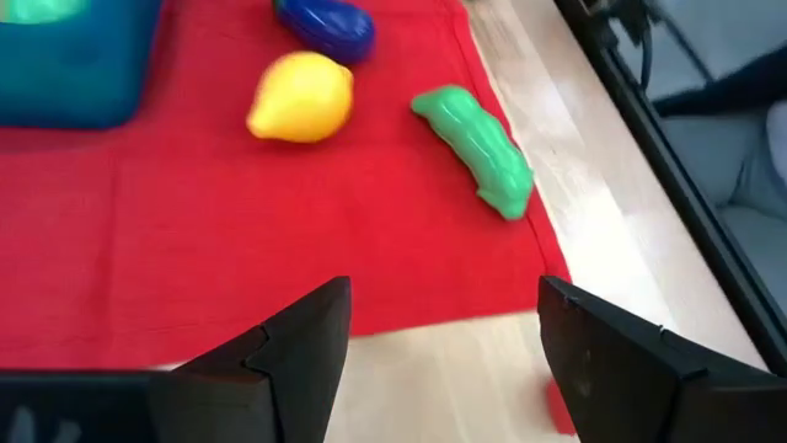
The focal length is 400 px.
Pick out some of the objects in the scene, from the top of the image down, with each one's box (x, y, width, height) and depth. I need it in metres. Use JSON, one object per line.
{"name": "red cloth", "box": [0, 0, 567, 367], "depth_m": 0.170}
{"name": "blue plastic bin", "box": [0, 0, 164, 129], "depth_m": 0.166}
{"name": "purple toy eggplant", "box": [274, 0, 101, 65], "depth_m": 0.230}
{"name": "yellow toy lemon", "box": [247, 52, 106, 91], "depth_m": 0.189}
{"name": "green toy cucumber", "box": [411, 86, 123, 134], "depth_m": 0.206}

